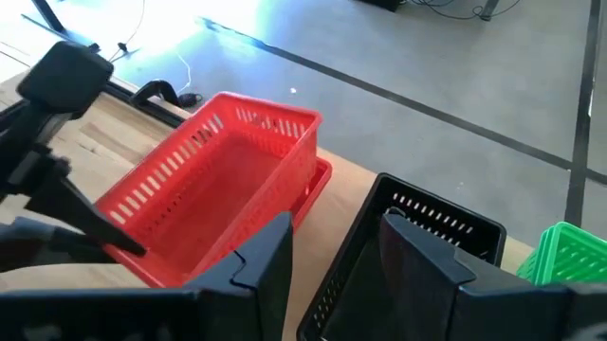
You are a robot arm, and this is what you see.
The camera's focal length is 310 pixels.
Along the gripper frame's vertical axis, how far is the black basket at (365, 275) from where the gripper points? (in millimeters) Number only. Use signs: + is down.

133

How far must I push the gripper forward so the fingertips line up with the black basket at (365, 275)? (in millimeters) Number only.

137

does the gripper need to shift left to line up with the black basket at (365, 275)
Reply YES or NO.

NO

